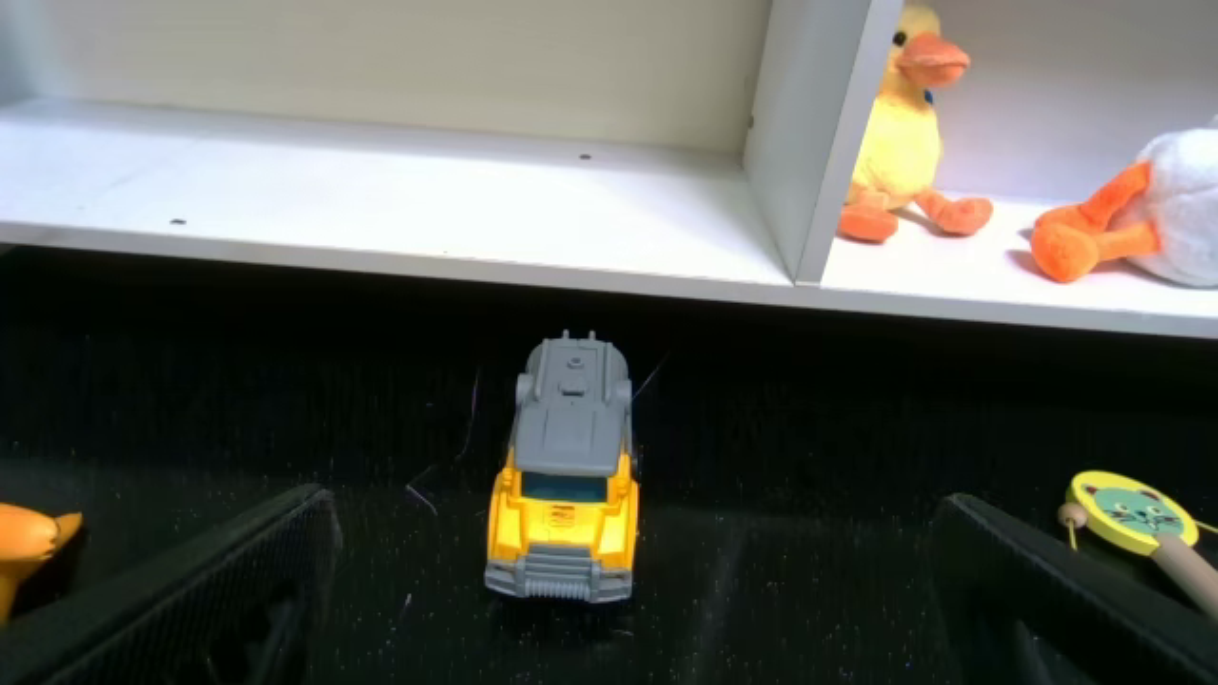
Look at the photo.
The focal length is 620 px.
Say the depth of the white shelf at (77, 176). 34.2 centimetres
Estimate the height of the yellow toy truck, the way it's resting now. 7.4 centimetres
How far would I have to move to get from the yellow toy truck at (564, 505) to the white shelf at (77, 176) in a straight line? 33.7 centimetres
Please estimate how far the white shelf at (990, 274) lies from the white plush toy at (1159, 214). 8.4 centimetres
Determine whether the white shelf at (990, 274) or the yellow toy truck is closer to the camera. The yellow toy truck
